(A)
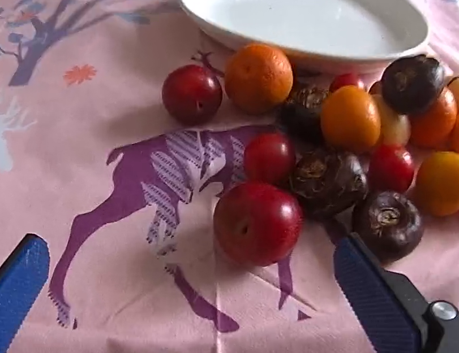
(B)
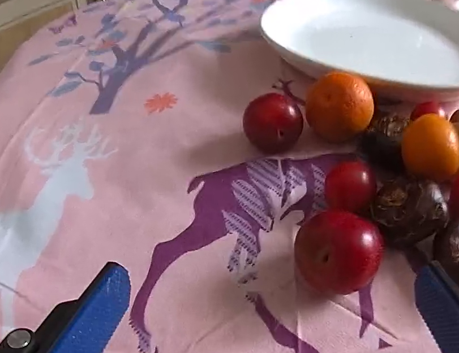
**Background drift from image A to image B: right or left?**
Right

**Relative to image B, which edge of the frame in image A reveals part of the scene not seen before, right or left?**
Right

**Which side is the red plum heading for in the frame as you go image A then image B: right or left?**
Right

